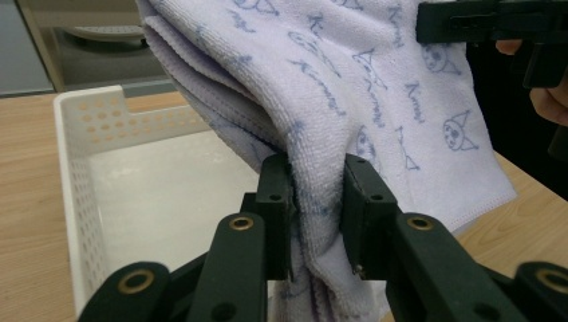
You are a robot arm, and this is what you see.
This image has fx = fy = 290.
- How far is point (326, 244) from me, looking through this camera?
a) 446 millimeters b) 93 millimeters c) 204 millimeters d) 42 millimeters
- b)
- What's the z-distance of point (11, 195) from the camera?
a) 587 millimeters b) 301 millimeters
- b)
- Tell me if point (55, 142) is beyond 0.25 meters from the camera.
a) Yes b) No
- a)
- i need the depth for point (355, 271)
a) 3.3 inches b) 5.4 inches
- a)
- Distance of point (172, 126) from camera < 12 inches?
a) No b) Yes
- a)
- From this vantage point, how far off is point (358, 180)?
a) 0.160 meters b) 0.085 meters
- b)
